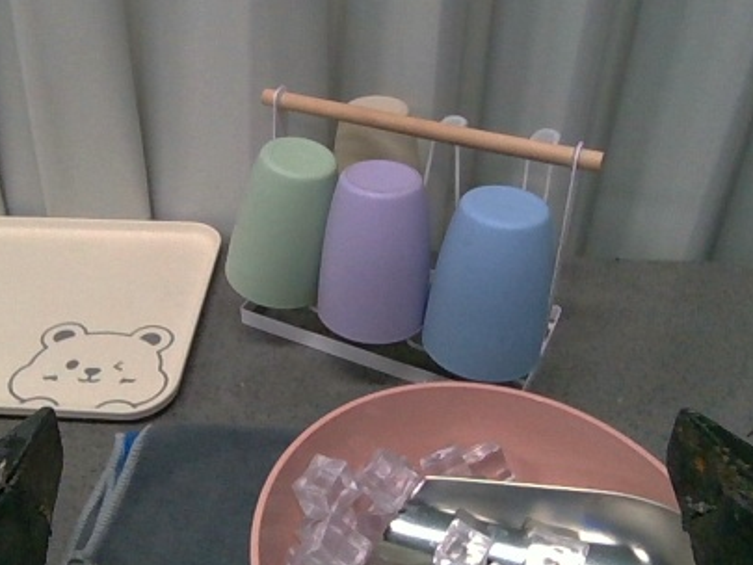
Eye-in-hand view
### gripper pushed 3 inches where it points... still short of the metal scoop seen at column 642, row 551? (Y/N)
Y

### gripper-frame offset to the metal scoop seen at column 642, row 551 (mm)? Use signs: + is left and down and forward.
[-139, 188, 129]

